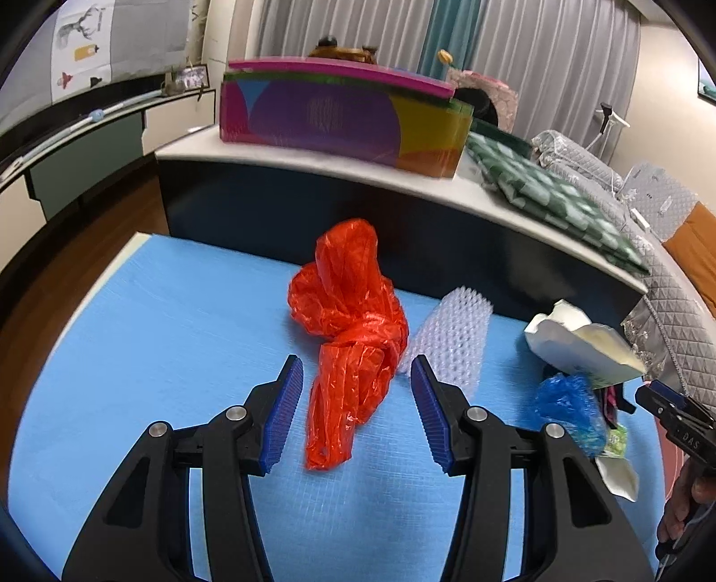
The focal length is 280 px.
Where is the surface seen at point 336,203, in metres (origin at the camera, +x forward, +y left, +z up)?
(0.212, 0.018, 0.071)

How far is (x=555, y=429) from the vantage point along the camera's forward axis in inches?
2.40

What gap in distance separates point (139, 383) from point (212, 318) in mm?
81

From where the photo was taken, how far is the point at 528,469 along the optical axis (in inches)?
2.38

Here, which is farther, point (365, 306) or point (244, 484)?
point (365, 306)

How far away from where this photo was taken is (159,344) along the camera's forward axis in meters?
0.17

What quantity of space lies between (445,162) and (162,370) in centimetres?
28.2

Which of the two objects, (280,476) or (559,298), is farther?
(559,298)

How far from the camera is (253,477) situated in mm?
124

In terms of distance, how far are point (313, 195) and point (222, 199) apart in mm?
91

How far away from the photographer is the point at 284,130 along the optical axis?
0.21 m

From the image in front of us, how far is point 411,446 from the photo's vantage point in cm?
15.7

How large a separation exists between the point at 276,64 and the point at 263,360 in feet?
0.78

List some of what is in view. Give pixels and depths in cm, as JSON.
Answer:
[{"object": "low table", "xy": [447, 192], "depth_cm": 20.5}, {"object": "blue mat", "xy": [134, 357], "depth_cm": 15.3}, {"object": "crumpled red plastic bag", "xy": [349, 331], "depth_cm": 15.8}, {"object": "torn white carton", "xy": [577, 340], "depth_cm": 14.7}, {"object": "colourful box", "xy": [340, 125], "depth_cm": 20.0}, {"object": "blue bag", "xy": [566, 402], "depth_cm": 14.3}]

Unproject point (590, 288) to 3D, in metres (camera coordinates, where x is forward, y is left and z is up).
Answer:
(0.215, -0.244, 0.004)

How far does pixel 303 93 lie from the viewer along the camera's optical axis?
182mm

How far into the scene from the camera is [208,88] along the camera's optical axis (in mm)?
1055

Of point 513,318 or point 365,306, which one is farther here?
point 513,318
